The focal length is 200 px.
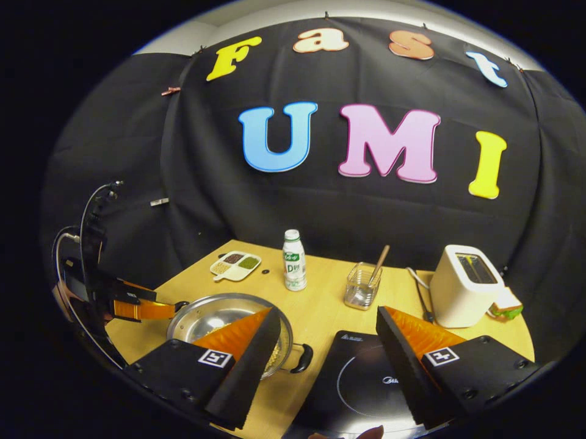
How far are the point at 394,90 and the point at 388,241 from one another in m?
0.721

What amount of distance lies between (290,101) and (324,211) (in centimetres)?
55.2

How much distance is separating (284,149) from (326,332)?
73.4cm

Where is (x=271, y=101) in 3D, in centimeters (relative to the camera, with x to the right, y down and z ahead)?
(-11.4, -55.8, 68.7)

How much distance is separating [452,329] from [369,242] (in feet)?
1.696

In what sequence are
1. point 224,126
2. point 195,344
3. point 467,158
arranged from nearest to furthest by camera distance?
1. point 195,344
2. point 467,158
3. point 224,126

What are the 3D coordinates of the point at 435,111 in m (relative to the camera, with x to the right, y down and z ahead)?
(0.526, -0.498, 0.505)

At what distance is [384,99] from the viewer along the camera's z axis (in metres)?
0.571

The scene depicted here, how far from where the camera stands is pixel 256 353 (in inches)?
3.38

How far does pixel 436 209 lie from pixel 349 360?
0.678 m

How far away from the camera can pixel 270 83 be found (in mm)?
658

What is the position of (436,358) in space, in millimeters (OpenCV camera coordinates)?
(57, 69, 46)

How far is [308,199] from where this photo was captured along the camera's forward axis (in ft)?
2.621

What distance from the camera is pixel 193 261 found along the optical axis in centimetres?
97.5

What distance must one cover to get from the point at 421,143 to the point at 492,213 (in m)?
0.471

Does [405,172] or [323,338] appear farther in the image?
[405,172]

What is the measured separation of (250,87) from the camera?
2.220 feet

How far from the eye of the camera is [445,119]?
1.635 ft

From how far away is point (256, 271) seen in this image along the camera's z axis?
0.677 metres

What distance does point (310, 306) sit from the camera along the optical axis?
486 mm

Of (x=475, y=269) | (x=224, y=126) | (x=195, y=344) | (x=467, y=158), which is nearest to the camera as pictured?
(x=195, y=344)

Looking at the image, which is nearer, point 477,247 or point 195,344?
point 195,344

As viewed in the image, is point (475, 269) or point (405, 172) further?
point (405, 172)
